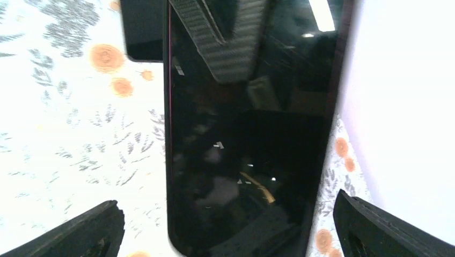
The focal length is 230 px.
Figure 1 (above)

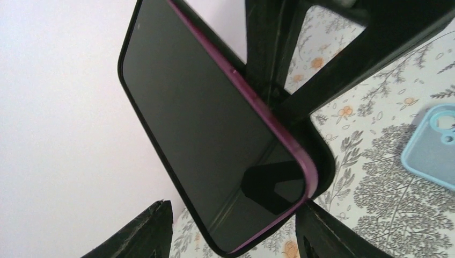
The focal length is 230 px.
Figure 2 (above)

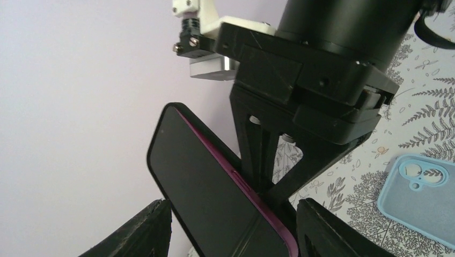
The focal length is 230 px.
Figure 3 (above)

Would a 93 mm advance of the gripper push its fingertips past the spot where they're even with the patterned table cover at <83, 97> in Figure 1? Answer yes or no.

no

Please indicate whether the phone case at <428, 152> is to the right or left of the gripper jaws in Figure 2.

right

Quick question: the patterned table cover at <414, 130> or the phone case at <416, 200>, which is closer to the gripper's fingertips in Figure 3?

the phone case

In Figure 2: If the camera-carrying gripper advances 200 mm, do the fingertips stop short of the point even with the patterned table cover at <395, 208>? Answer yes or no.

no

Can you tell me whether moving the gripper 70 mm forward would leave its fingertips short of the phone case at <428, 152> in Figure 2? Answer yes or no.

yes

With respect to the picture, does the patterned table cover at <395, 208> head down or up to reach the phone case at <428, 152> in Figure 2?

up

